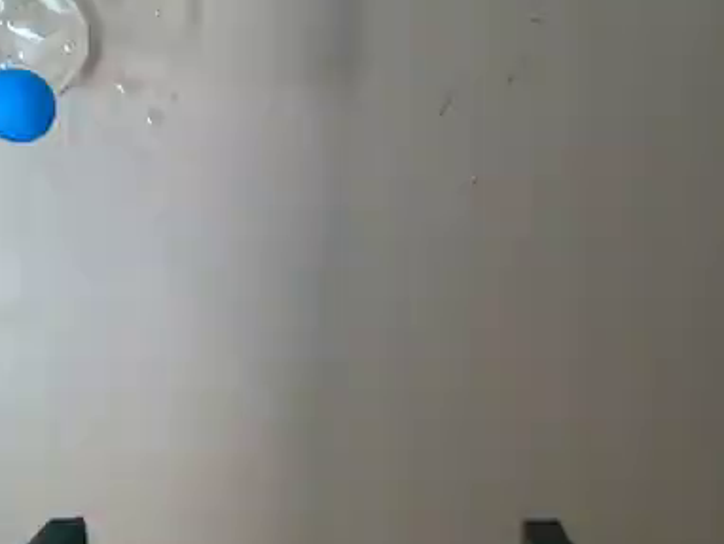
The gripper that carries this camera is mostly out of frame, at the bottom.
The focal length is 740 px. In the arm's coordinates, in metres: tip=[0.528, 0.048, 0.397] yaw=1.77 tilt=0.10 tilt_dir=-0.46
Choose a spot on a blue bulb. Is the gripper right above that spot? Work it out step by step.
Blue bulb: at (18, 107)
Spot straight below the gripper: (373, 241)
Gap right in the picture: about -0.153 m
Gap up in the picture: about 0.094 m
Picture right, in the arm's axes = (cos(yaw), sin(yaw)) = (cos(1.77), sin(1.77)) = (-0.198, 0.980)
Picture up, in the arm's axes = (-sin(yaw), cos(yaw)) = (-0.980, -0.198)
Move = gap right * picture right + gap up * picture up = -0.153 * (-0.198, 0.980) + 0.094 * (-0.980, -0.198) = (-0.062, -0.169) m
Target = tip + move = (0.528, 0.048) + (-0.062, -0.169) = (0.466, -0.121) m
Length of the move = sqrt((-0.062)^2 + (-0.169)^2) = 0.180 m
Lined up (within 0.02 m)? 0.180 >= 0.02, so no
